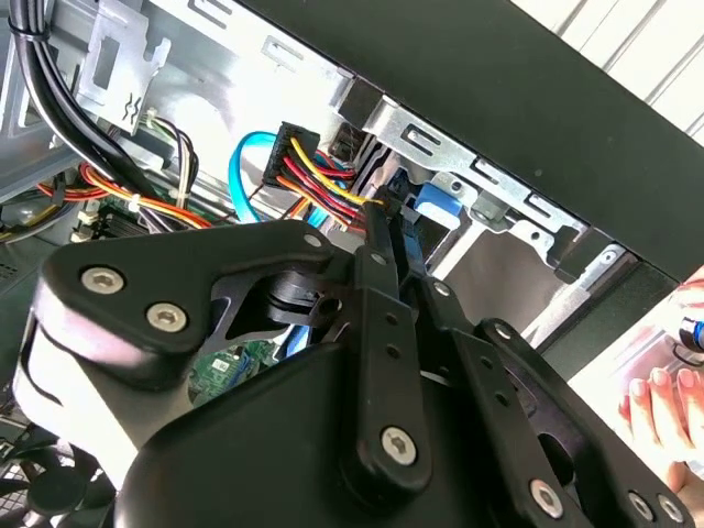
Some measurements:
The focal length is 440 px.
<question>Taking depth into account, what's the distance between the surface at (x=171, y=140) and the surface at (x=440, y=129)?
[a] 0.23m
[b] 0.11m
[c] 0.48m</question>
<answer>[a] 0.23m</answer>
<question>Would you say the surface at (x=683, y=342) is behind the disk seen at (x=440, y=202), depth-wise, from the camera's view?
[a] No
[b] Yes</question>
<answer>[b] Yes</answer>
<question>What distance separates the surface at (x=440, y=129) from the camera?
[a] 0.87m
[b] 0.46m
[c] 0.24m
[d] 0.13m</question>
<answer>[d] 0.13m</answer>
